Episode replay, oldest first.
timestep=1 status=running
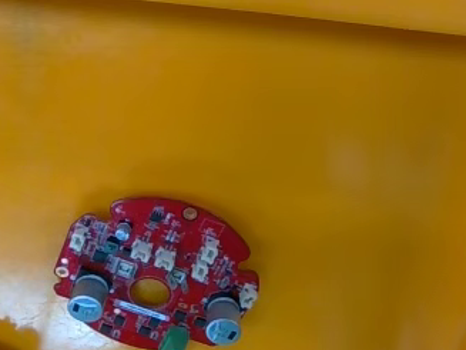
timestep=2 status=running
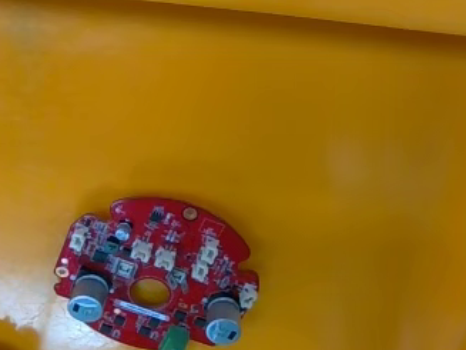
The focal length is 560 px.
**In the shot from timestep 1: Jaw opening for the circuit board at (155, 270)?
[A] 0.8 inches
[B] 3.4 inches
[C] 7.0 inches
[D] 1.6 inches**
[B]

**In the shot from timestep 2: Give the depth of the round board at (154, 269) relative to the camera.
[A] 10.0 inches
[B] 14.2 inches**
[A]

